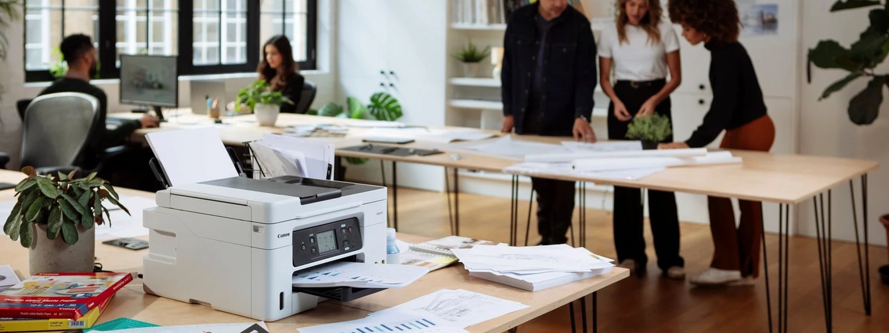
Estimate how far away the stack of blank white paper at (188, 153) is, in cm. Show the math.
Opposite edges: (154, 173), (233, 160)
Physical span ≈ 18.7 cm
Apparent span = √((233 - 154)² + (173 - 160)²) = 80 px
Focal length ≈ 960 px
Depth = focal length × physical span / apparent span = 960 × 18.7 / 80 = 224.4 cm
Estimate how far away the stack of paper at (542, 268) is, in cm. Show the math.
Opposite edges: (463, 266), (615, 266)
Physical span ≈ 36.0 cm
Apparent span = 615 - 463 = 152 px
Depth = focal length × physical span / apparent span = 960 × 36.0 / 152 = 227.4 cm
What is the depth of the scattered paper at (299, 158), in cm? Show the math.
Opposite edges: (252, 152), (334, 155)
Physical span ≈ 19.7 cm
Apparent span = √((334 - 252)² + (155 - 152)²) = 82 px
Depth = focal length × physical span / apparent span = 960 × 19.7 / 82 = 230.6 cm
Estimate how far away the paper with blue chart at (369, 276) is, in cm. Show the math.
Opposite edges: (296, 274), (423, 276)
Physical span ≈ 25.5 cm
Apparent span = √((423 - 296)² + (276 - 274)²) = 127 px
Depth = focal length × physical span / apparent span = 960 × 25.5 / 127 = 192.8 cm
